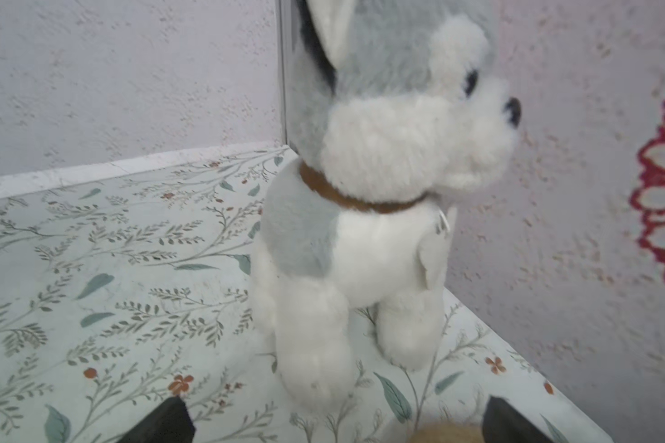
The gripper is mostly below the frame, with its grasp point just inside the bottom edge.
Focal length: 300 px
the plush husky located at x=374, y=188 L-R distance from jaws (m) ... 0.016 right
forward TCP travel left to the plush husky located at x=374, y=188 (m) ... 0.069
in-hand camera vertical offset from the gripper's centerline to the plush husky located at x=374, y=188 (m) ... 0.048 up
